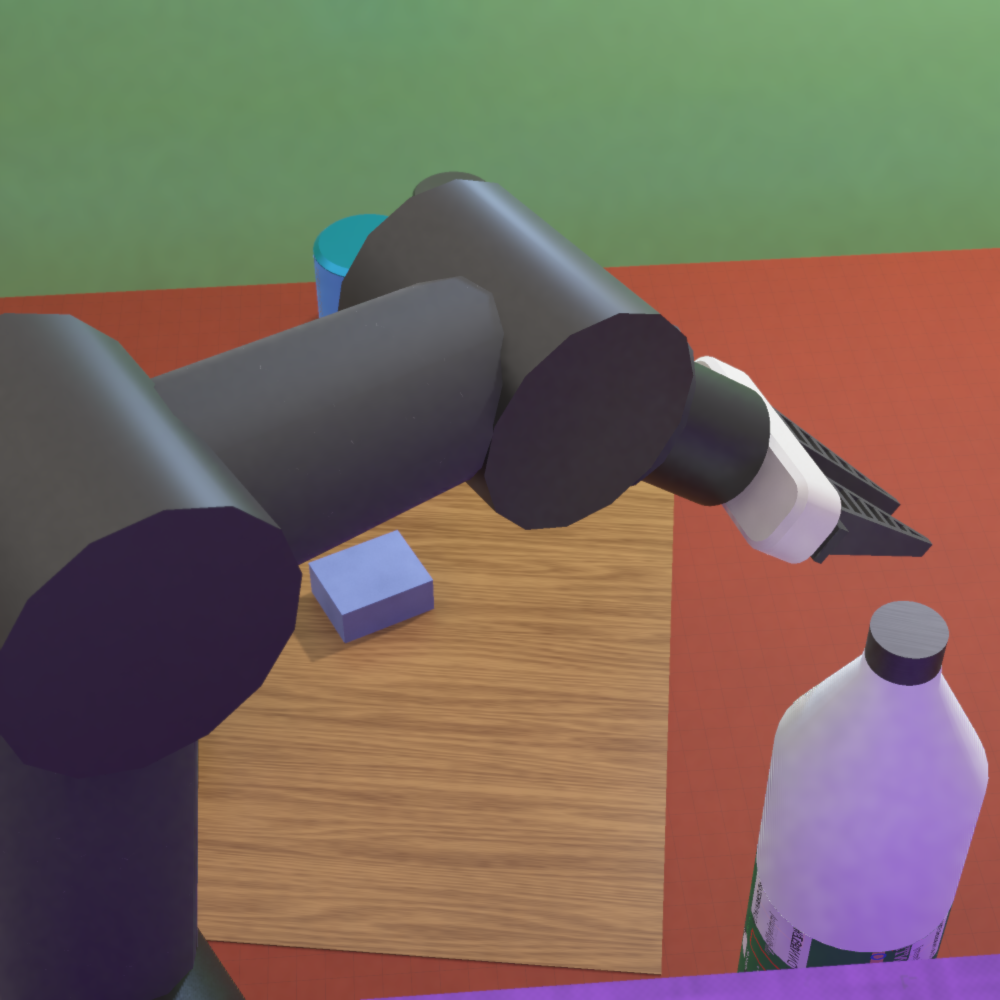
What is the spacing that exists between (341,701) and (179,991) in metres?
0.382

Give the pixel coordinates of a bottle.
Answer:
[867, 808]

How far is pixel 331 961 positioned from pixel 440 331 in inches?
16.19

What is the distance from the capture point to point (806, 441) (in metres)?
0.877

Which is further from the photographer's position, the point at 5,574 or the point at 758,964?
the point at 758,964

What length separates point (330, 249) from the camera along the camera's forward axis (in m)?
1.216

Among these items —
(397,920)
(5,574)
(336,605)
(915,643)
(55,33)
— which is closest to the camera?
(5,574)

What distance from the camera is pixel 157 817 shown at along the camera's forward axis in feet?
2.045

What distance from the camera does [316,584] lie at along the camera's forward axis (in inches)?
43.95

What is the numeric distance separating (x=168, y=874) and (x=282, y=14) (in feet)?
2.922

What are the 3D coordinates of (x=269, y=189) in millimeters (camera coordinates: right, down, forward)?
(-191, -257, 1484)

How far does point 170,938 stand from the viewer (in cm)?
67.2

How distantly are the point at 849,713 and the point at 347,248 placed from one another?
61.8 cm

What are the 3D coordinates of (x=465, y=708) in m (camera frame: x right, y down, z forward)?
(-0.020, 0.124, 1.064)

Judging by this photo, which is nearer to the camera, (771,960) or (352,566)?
(771,960)

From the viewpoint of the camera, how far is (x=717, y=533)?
1172mm

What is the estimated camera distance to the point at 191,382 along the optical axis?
0.600 meters

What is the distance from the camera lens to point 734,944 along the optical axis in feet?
3.107
